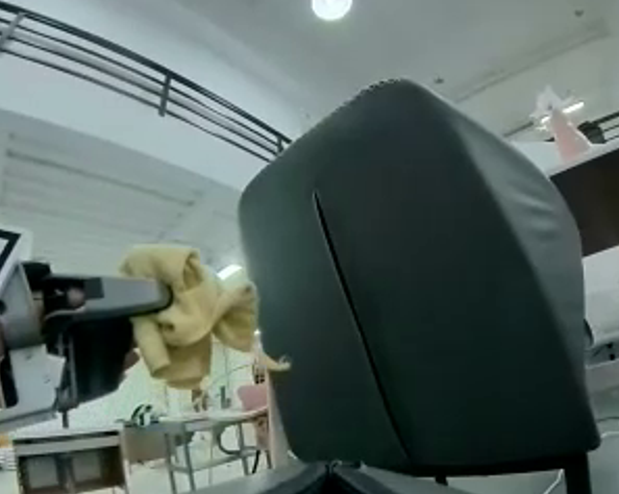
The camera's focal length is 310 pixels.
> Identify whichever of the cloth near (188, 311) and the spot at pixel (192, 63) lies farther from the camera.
the spot at pixel (192, 63)
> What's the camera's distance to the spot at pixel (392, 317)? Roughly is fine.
roughly 0.3 meters
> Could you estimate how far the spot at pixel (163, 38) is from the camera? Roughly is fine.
roughly 3.4 meters
